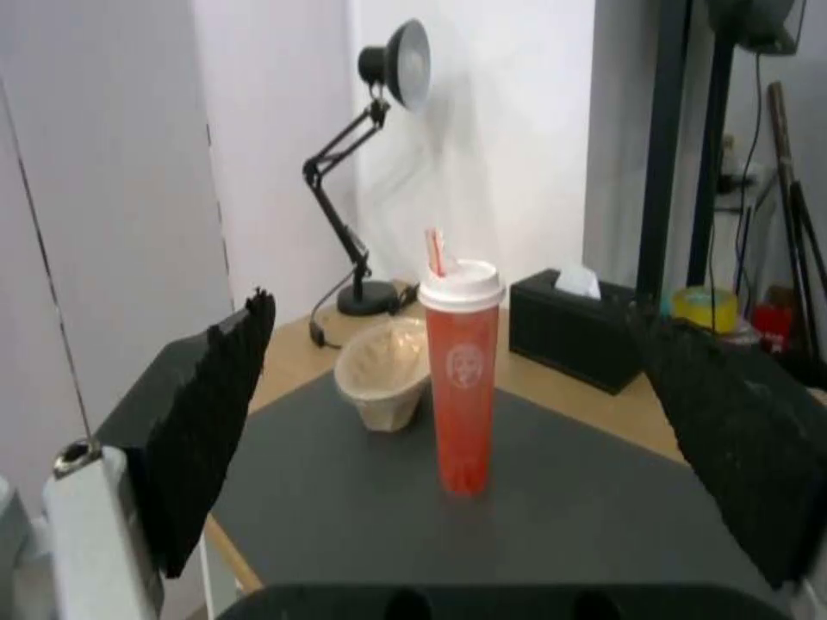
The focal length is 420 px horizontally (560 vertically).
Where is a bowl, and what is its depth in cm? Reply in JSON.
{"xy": [383, 372], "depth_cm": 64.2}
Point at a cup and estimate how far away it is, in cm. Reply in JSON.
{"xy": [463, 379], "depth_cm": 42.1}
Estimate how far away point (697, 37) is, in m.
1.01
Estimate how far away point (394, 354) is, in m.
0.67
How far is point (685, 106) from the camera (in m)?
1.03
